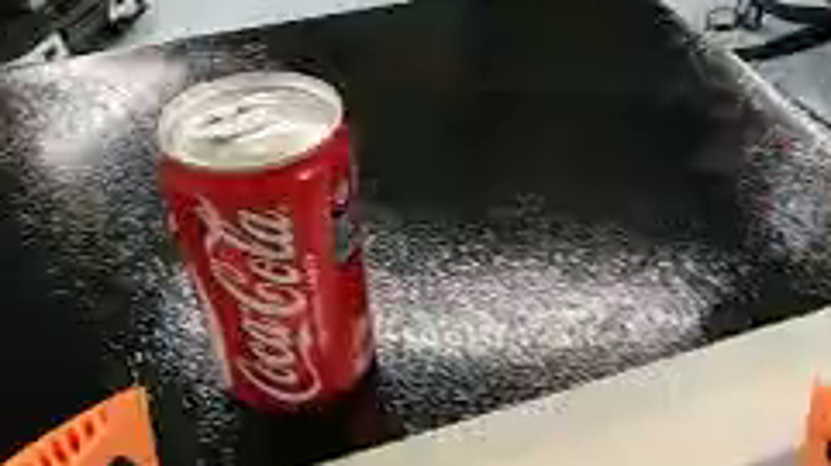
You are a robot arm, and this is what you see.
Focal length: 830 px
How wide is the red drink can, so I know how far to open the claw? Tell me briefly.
Close to 53 mm.

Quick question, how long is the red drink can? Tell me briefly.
About 114 mm.

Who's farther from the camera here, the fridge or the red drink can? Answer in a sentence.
The farther one is the fridge.

